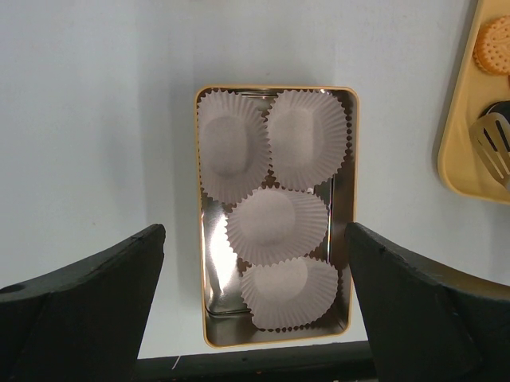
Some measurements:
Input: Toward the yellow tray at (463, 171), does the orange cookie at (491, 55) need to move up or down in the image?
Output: Down
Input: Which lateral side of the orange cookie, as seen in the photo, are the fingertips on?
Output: Left
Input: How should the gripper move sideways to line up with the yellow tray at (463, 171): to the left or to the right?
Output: Right
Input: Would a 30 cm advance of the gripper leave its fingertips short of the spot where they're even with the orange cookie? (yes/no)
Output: No
